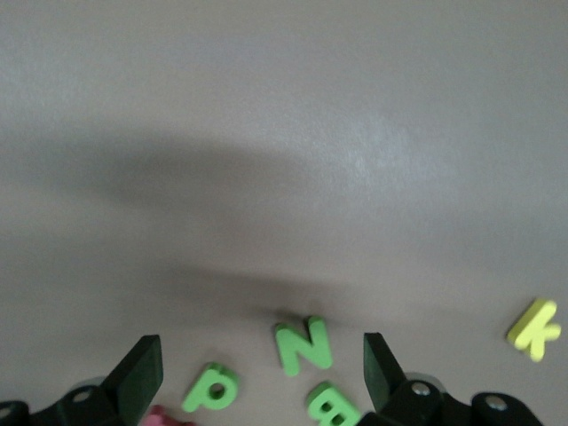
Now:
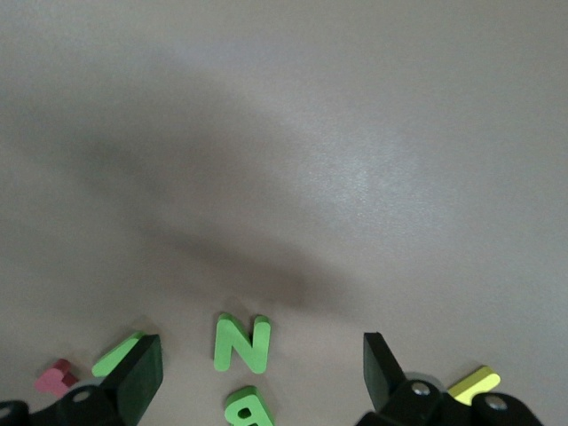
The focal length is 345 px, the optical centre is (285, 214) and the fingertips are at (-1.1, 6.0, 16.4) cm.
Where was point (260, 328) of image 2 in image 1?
[315, 327]
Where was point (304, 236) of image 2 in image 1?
[327, 233]
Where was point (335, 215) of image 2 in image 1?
[347, 206]
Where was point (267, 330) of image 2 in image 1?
[322, 327]
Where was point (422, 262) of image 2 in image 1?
[442, 222]
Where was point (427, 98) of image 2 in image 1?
[395, 73]
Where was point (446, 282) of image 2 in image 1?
[472, 233]
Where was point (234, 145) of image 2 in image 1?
[239, 176]
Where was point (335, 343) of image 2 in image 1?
[386, 322]
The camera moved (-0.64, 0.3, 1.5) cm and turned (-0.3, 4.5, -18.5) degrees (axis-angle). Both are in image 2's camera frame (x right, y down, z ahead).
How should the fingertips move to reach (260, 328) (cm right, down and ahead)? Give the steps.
In image 1: (315, 327)
Lens distortion: small
Corrected for the turn = (315, 327) rotated by (0.3, -4.5, 18.5) degrees = (251, 324)
Parallax in x = 251 - 260 = -9 px, too small to triangulate
Depth by eye ~ 18.7 cm
Right of the camera = (x - centre x) * depth / focal length = (260 - 285) * 18.7 / 345 = -1.4 cm
Down from the camera = (y - centre y) * depth / focal length = (328 - 214) * 18.7 / 345 = 6.2 cm
Offset = (right, down, depth) - fingertips = (-1.4, 6.2, 18.7) - (-1.1, 6.0, 16.4) = (-0.3, 0.2, 2.3) cm
Between the fingers? no
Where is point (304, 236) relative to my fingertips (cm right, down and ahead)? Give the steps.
In image 1: (327, 233)
Lens distortion: small
Corrected for the turn = (327, 233) rotated by (0.3, -4.5, 18.5) degrees = (292, 239)
Parallax in x = 292 - 304 = -12 px
Pixels from centre = 292 - 285 = 7 px
Depth = (focal length * move right - pixels from centre * move ahead) / parallax = (345 * (-0.64) - 7 * 1.5) / (-12) = (-220.8 - 10.5) / (-12) = -231.3 / (-12) = 19.3 cm
Right of the camera = (x - centre x) * depth / focal length = (304 - 285) * 19.3 / 345 = 1.1 cm
Down from the camera = (y - centre y) * depth / focal length = (236 - 214) * 19.3 / 345 = 1.2 cm
Offset = (right, down, depth) - fingertips = (1.1, 1.2, 19.3) - (-1.1, 6.0, 16.4) = (2.2, -4.8, 2.9) cm
Between the fingers? no
